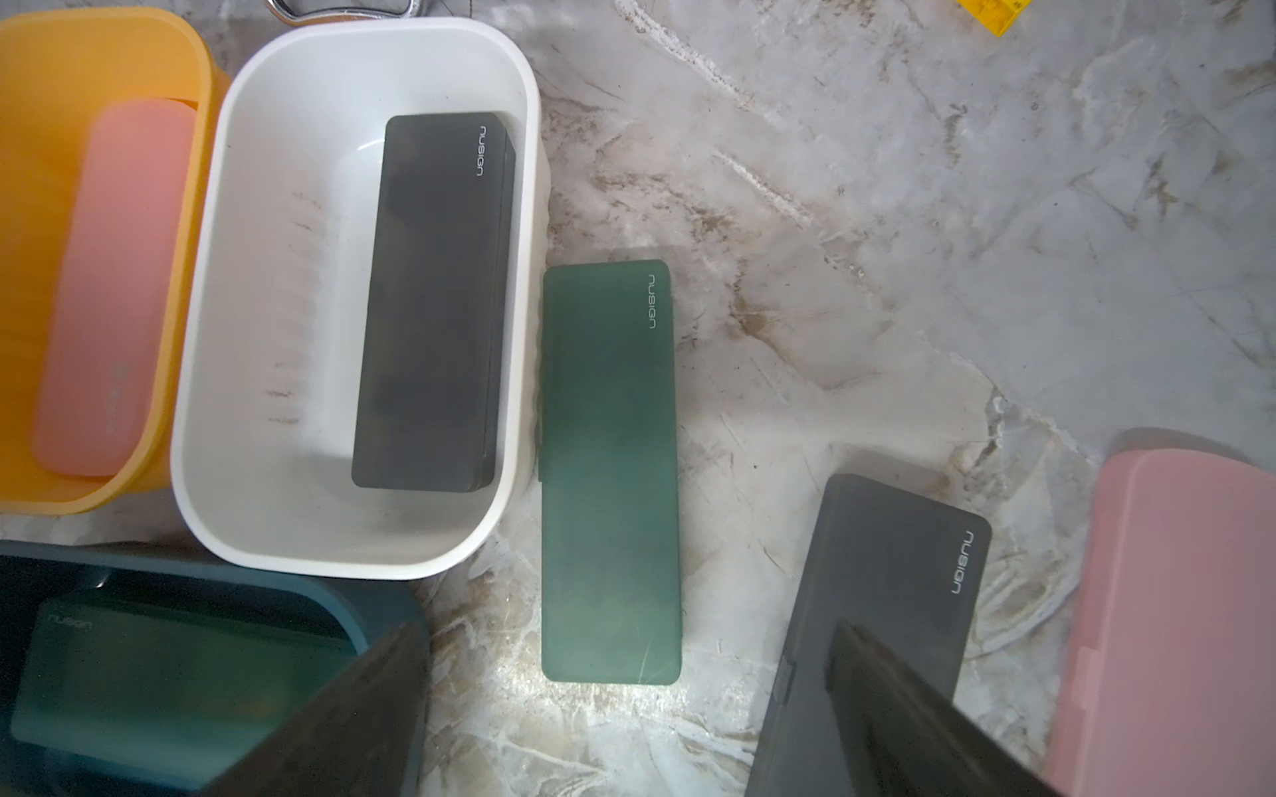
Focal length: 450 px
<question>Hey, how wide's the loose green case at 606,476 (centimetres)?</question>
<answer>7.0 centimeters</answer>
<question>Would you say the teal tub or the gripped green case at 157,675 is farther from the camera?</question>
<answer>The gripped green case</answer>
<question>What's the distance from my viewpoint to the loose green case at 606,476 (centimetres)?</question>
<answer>22.5 centimeters</answer>
